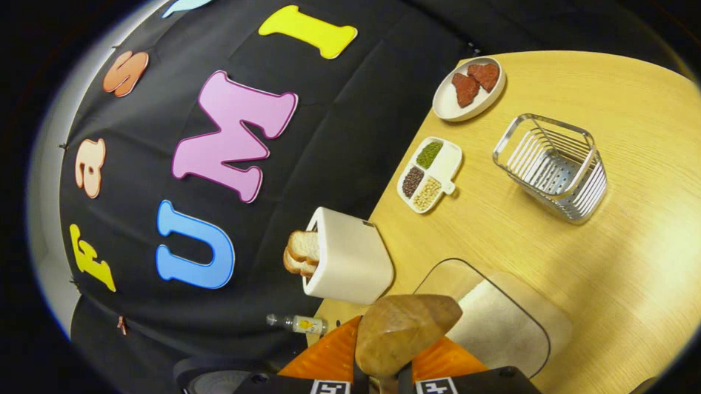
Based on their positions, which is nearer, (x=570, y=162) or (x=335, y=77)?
(x=570, y=162)

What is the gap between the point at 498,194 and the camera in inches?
11.92

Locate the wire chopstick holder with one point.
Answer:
(554, 167)

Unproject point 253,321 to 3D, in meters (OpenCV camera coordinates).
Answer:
(-0.365, 0.494, 0.691)

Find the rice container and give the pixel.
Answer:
[500, 319]

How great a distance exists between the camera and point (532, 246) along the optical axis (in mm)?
221

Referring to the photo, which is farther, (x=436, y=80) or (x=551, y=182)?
(x=436, y=80)

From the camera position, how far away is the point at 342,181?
69.0 centimetres

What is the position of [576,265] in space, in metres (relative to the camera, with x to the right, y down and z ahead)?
(0.239, 0.079, 0.154)

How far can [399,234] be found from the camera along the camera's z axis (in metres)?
0.501

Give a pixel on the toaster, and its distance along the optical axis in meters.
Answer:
[348,257], 0.405 meters

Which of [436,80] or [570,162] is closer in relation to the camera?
[570,162]

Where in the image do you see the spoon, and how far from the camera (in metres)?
(404, 326), 0.075 metres

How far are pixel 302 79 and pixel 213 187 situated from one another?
0.427 m

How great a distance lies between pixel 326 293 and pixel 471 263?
10.66 inches

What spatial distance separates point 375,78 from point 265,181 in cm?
46.4

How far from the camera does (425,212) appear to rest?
0.449 m

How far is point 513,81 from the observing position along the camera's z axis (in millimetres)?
316

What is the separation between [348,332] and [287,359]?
3.013ft

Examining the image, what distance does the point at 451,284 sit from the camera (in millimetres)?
315

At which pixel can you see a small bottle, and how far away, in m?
(296, 323), 0.590 m

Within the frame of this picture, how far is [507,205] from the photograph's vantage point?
11.05 inches
